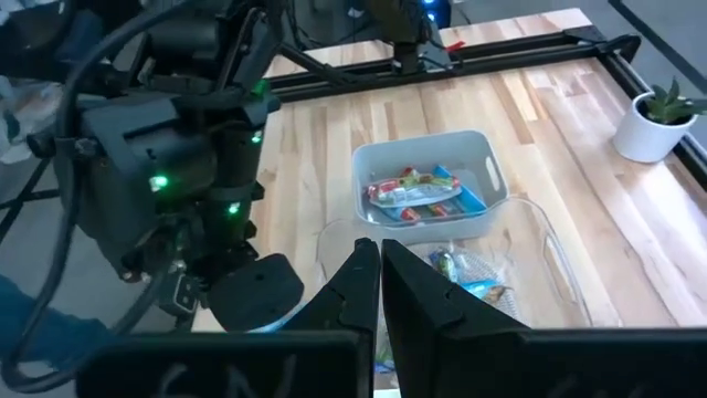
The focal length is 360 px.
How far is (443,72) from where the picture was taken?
71.6 cm

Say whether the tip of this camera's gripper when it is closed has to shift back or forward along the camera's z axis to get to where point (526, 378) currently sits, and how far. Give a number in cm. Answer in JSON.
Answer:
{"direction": "back", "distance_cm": 7.1}

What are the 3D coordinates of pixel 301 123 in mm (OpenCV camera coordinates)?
(-99, -145, 714)

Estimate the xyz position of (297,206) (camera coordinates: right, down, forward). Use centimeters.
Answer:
(-8.7, 1.5, 58.8)

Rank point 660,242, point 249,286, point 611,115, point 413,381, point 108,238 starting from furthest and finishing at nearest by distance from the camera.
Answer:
1. point 611,115
2. point 660,242
3. point 249,286
4. point 108,238
5. point 413,381

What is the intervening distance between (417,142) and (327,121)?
231 mm

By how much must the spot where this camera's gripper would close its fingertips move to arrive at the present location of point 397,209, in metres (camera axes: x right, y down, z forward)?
(0.056, 0.000, 0.416)

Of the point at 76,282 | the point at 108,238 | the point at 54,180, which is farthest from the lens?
the point at 54,180

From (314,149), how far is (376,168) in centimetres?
14.7

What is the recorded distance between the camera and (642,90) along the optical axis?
0.602 metres

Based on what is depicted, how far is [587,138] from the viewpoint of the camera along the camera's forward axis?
1.905ft

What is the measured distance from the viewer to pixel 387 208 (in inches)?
20.69

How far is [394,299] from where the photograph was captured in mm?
87

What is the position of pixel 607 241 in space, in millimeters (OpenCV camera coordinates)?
(339, 59, 473)

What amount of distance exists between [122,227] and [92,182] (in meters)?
0.028

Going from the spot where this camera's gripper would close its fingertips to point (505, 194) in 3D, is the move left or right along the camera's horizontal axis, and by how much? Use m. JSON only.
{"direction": "right", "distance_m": 0.182}

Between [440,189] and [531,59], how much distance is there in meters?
0.402

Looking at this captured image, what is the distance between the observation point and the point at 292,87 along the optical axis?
0.763 m

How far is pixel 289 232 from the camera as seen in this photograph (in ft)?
1.837

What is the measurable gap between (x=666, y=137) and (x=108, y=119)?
2.108 ft

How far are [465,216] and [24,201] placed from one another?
2.442 meters

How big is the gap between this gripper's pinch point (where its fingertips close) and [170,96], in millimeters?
168

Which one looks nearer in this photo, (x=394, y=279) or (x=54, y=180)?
(x=394, y=279)

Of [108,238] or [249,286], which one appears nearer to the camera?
[108,238]

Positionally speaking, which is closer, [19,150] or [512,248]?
[512,248]

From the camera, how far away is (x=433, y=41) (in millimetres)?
700

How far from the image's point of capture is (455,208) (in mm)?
509
